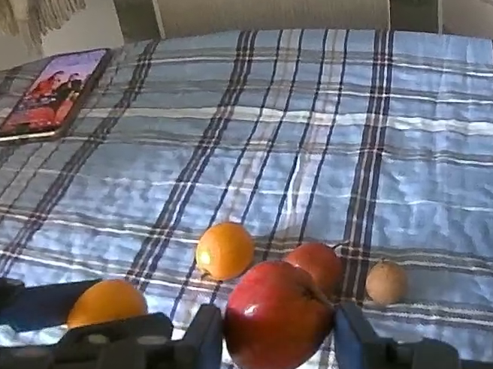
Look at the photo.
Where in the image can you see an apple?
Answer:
(277, 329)
